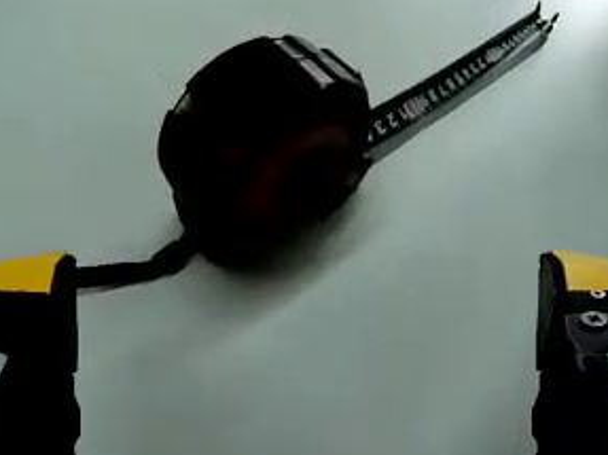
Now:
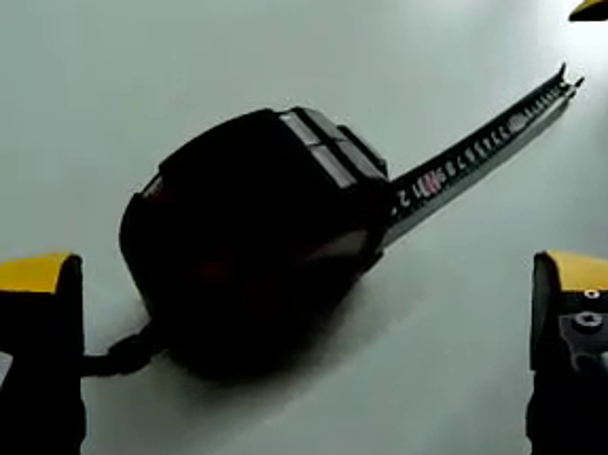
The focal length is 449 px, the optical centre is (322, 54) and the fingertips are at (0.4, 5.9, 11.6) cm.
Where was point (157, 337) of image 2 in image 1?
[191, 244]
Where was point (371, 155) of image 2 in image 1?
[348, 67]
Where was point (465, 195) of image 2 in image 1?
[447, 118]
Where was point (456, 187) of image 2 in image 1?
[438, 111]
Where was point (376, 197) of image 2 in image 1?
[352, 98]
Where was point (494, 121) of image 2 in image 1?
[472, 53]
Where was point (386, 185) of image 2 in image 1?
[362, 90]
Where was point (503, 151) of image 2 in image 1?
[481, 79]
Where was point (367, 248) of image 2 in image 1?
[353, 148]
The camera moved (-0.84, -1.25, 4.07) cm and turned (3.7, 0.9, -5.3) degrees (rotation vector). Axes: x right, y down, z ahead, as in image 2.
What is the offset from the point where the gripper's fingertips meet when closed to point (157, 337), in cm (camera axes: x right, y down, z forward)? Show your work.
Same point in image 1: (191, 244)
Lens distortion: too large to triangulate
Estimated depth ≈ 12.7 cm
Right of the camera ≈ -5.8 cm
Down from the camera ≈ 10.0 cm
From the fingertips = (right, down, depth) − fingertips = (-5.8, 10.0, 12.7) − (0.4, 5.9, 11.6) = (-6.2, 4.1, 1.1) cm
If I closed now, would that point be between the fingertips? no
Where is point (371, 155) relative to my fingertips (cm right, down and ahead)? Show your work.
Same point in image 1: (348, 67)
Lens distortion: small
Without the rotation = (348, 67) rotated by (-3.7, -0.9, 5.3) degrees = (338, 98)
Disparity in y = 98 − 155 = -57 px
Pixels from centre = 98 − 54 = 44 px
Depth = (focal length × move down − pixels from centre × move ahead) / disparity = (449 × (-1.25) − 44 × 4.07) / (-57) = (-561.25 − 179.08) / (-57) = -740.33 / (-57) = 13.0 cm
Right of the camera = (x − centre x) × depth / focal length = (371 − 322) × 13.0 / 449 = 1.4 cm
Down from the camera = (y − centre y) × depth / focal length = (155 − 54) × 13.0 / 449 = 2.9 cm
From the fingertips = (right, down, depth) − fingertips = (1.4, 2.9, 13.0) − (0.4, 5.9, 11.6) = (1.0, -3.0, 1.4) cm
If I closed now, would that point be between the fingertips? no
